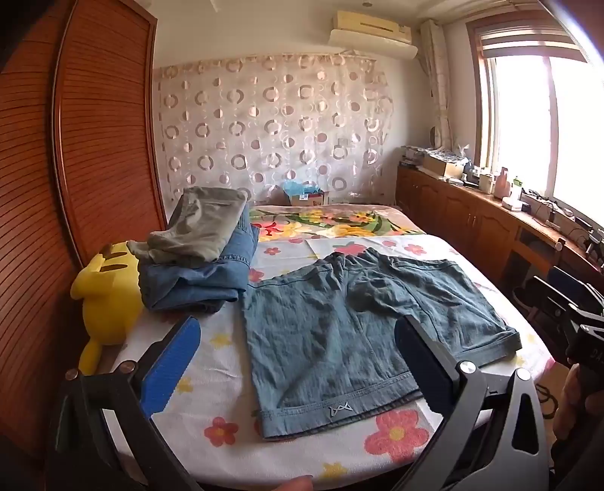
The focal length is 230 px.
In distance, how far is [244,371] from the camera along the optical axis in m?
0.249

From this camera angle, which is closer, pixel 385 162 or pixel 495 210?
pixel 495 210

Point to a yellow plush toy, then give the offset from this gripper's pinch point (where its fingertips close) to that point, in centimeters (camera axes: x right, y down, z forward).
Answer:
(105, 298), offset (-46.8, 6.9, 29.7)

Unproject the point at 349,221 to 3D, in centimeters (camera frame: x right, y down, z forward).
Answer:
(31.9, -20.7, 137.3)

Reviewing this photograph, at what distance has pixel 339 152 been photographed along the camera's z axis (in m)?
2.026

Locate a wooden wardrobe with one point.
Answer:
(75, 150)

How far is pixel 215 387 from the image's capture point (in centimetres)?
22.6

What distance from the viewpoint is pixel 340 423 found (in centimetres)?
18.6

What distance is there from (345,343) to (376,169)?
7.242 feet

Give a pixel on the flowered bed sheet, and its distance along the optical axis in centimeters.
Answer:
[227,377], 24.0 centimeters

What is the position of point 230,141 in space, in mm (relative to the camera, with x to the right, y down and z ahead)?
(-595, -1035, 1884)

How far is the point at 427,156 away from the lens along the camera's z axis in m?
1.722

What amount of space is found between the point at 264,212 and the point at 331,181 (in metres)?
0.971

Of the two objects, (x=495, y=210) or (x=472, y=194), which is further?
(x=472, y=194)

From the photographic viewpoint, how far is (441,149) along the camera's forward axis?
1732 mm

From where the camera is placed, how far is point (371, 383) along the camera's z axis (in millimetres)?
224

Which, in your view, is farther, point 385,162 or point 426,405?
point 385,162

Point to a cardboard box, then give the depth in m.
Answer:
[307,198], 1.996 m

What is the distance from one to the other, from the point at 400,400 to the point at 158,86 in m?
2.641

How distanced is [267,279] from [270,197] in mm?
1867

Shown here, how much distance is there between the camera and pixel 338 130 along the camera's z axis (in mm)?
1927
